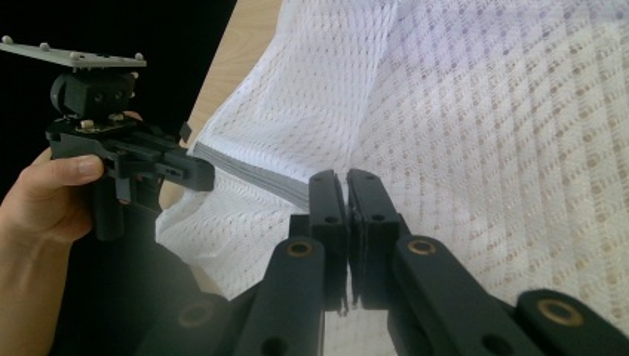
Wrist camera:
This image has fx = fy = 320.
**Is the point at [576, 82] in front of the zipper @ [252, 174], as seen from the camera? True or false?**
true

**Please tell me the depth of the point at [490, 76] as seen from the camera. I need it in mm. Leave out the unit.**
129

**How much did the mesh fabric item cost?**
The photo doesn't show what it cost, so I can't tell.

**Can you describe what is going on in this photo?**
A white mesh fabric item with a grey zipper strip lies spread out, filling much of the view. On the left, a hand holds a black gripper device at the edge of the fabric near the strip. Another pair of black gripper jaws reaches in from the bottom of the picture.

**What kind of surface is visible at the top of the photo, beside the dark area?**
A light wood-coloured surface

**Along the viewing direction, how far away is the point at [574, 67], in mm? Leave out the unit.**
107

